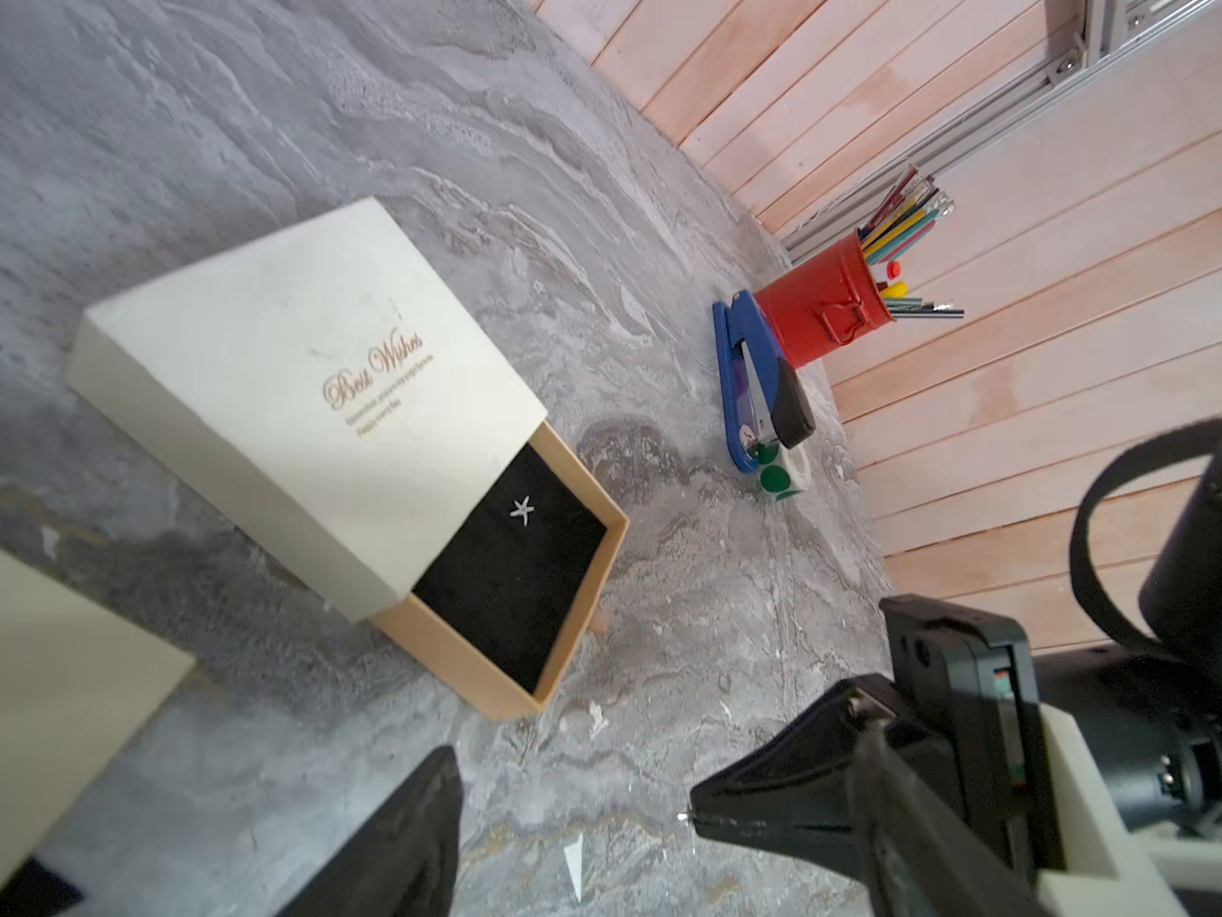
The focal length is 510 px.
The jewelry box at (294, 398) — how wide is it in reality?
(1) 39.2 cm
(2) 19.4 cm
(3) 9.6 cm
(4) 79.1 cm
(3)
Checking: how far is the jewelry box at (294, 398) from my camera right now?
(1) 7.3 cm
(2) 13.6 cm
(2)
